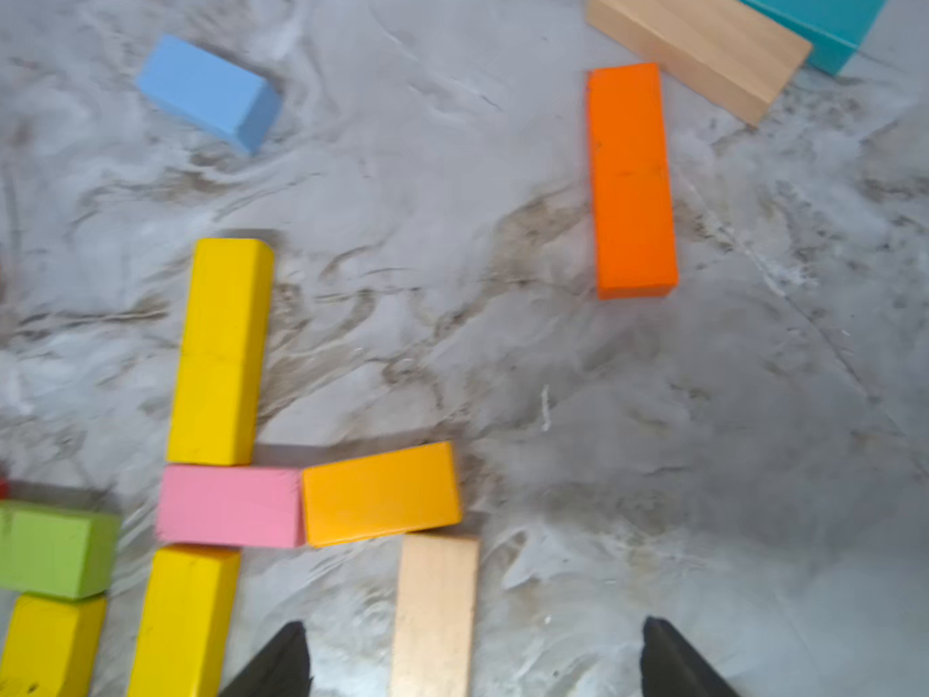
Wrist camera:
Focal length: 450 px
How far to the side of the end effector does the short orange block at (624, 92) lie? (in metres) right: 0.058
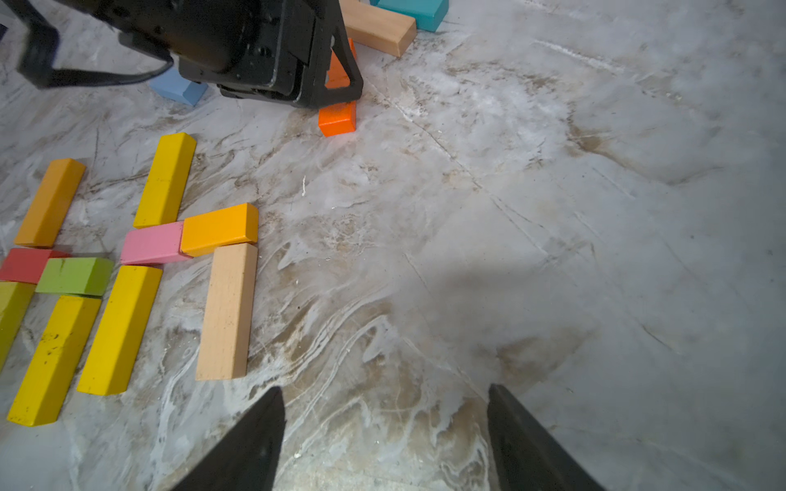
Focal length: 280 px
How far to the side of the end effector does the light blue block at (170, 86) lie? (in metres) left: 0.233
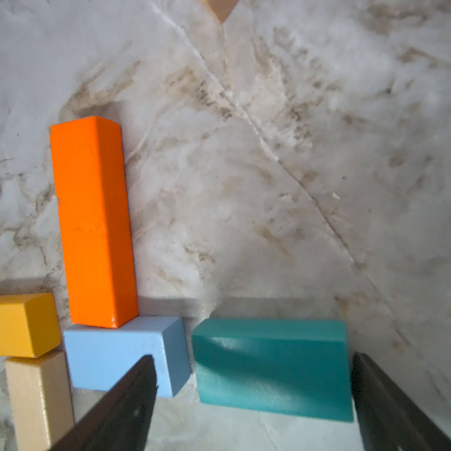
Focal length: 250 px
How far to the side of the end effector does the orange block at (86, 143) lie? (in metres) left: 0.074
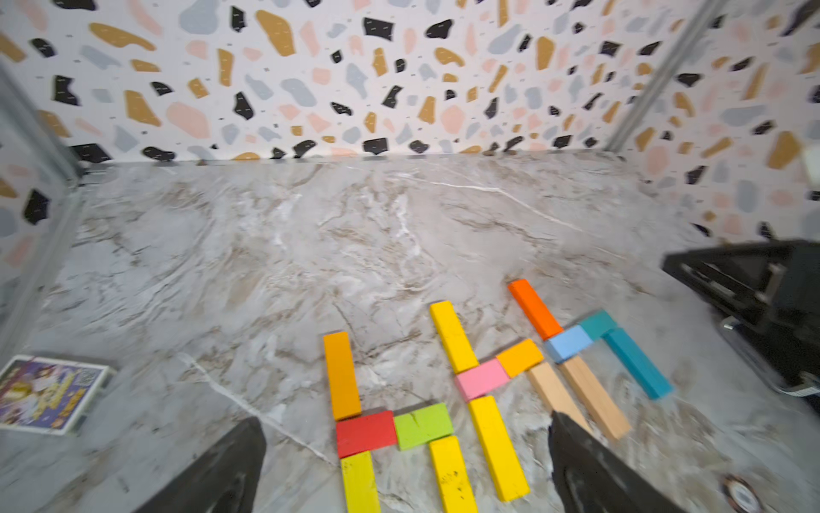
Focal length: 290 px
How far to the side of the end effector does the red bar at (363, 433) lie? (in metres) left: 0.043
